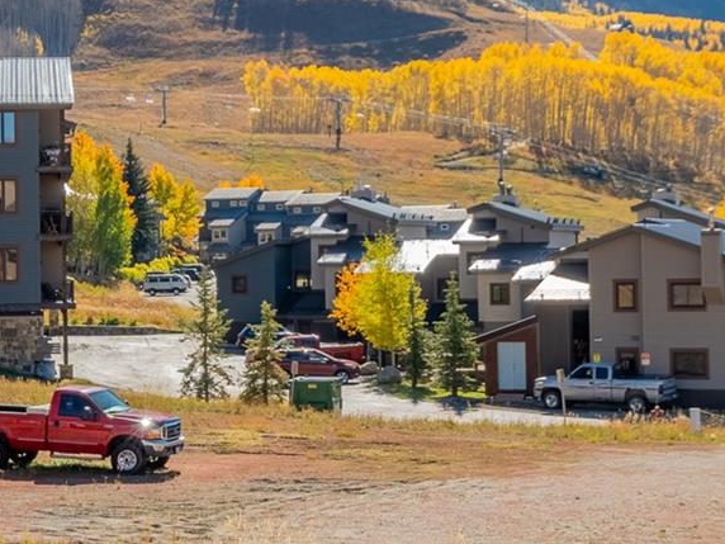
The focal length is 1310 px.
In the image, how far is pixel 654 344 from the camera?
178 ft

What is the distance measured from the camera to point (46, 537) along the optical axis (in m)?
19.9

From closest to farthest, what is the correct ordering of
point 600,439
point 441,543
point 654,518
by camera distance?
point 441,543
point 654,518
point 600,439

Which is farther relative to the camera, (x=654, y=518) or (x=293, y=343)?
(x=293, y=343)

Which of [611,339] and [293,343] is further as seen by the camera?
[293,343]

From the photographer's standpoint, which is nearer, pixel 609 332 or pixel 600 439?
pixel 600 439

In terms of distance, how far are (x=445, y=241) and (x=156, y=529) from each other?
57779 mm

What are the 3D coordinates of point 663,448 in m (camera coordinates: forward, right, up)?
(39.73, 8.79, -5.16)

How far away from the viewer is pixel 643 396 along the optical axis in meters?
52.0

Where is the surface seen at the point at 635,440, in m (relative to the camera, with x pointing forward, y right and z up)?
(41.70, 8.39, -5.19)

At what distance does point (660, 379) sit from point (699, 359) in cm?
209

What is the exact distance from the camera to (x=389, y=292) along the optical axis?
63.8 meters

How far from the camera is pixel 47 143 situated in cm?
5708

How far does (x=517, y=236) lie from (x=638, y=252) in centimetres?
2065

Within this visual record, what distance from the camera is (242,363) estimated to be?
64.8m

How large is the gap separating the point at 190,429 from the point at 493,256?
117 ft

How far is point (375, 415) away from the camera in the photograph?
156 ft

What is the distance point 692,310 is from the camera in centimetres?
5356

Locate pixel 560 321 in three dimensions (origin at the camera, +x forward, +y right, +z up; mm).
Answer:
(57517, 8460, -2100)

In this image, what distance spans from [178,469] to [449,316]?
29550 mm

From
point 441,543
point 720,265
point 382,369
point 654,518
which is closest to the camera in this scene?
point 441,543

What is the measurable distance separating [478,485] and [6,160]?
32727mm

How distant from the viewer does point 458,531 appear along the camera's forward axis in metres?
22.8
